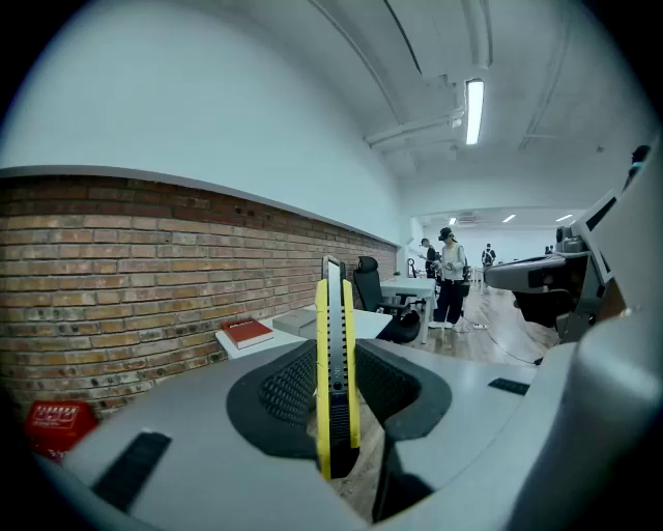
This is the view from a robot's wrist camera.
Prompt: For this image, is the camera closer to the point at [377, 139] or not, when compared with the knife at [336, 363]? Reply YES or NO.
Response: NO

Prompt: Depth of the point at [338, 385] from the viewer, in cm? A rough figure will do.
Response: around 9 centimetres

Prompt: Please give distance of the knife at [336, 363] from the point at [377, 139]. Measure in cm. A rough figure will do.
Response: around 255 centimetres

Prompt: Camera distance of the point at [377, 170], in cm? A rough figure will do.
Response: around 205 centimetres

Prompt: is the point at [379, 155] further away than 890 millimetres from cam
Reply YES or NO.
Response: YES

